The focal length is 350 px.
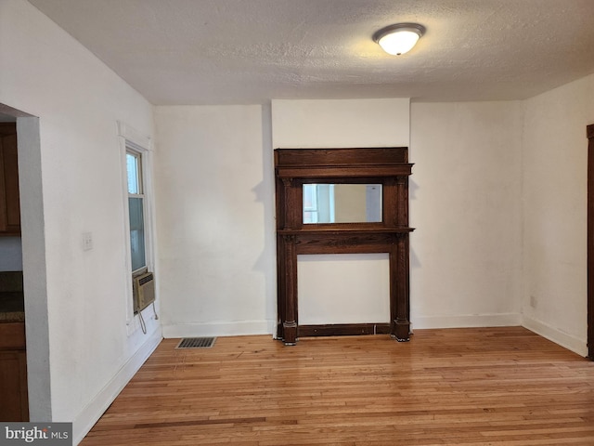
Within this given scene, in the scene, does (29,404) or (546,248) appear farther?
(546,248)

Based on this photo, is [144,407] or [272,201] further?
[272,201]

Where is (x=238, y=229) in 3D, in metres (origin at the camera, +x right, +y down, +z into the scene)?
(-0.65, 0.08, 3.93)

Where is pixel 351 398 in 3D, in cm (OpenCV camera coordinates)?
(41, 132, 264)

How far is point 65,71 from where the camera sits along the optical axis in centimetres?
218

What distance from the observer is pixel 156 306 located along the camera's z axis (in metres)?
3.80

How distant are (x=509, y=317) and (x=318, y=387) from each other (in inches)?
104

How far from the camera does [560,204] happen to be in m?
3.51

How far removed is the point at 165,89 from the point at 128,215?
123cm

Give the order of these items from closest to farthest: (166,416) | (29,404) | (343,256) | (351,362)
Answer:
1. (29,404)
2. (166,416)
3. (351,362)
4. (343,256)

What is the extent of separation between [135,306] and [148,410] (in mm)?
1001

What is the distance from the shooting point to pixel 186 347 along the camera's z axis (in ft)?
12.0

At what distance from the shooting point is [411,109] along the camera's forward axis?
3.93m

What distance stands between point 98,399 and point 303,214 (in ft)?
7.81

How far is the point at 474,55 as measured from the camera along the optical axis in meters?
2.64

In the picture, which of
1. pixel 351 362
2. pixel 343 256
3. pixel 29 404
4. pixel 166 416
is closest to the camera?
pixel 29 404

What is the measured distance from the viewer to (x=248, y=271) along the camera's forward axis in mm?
3955

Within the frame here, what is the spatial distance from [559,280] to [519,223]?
76cm

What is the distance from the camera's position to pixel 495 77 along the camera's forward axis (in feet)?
10.3

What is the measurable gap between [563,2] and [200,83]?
263 cm

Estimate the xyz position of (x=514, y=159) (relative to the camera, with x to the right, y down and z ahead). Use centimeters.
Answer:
(250, -73, 401)

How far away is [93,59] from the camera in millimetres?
2520

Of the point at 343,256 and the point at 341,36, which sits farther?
the point at 343,256
